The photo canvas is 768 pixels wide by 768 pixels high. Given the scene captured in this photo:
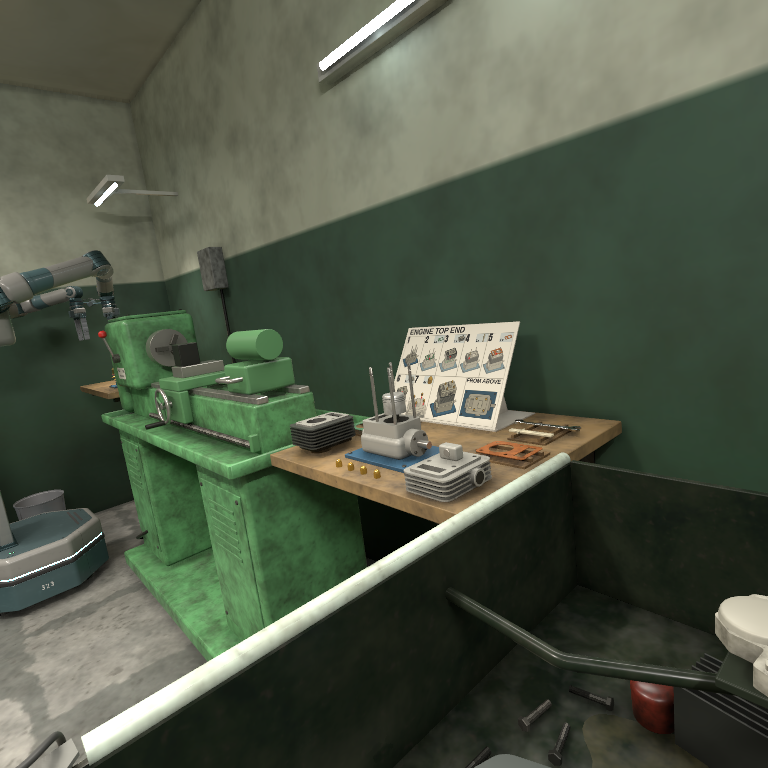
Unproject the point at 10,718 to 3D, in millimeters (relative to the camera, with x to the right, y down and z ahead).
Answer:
(-1158, 1037, 1492)

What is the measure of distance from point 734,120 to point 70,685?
93.70 inches

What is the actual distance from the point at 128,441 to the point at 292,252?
3.734ft

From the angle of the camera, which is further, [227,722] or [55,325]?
[55,325]

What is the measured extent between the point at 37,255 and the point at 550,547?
328.3cm

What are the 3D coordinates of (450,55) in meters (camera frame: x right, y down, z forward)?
(0.185, -0.913, 1.337)

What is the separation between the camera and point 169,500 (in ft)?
7.058

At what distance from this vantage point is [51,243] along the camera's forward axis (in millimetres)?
2921

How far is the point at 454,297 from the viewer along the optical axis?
150.1 centimetres

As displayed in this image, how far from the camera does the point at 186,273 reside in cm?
304.6

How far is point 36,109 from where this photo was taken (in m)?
2.843

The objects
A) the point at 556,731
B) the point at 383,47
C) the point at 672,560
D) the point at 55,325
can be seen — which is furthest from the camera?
the point at 55,325

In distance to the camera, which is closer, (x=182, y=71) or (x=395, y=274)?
(x=395, y=274)

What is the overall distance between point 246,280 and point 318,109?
0.962 metres

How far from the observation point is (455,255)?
1.465 m

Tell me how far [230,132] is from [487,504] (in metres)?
2.256

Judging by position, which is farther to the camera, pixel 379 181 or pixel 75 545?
pixel 75 545

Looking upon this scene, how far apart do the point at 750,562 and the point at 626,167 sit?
0.825m

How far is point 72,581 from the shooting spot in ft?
7.081

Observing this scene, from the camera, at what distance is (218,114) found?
2344 millimetres

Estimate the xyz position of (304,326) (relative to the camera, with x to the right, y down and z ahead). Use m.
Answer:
(-0.358, -0.259, 2.165)

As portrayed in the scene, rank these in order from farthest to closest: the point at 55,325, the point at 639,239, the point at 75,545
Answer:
the point at 55,325
the point at 75,545
the point at 639,239

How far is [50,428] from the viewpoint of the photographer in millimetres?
2959
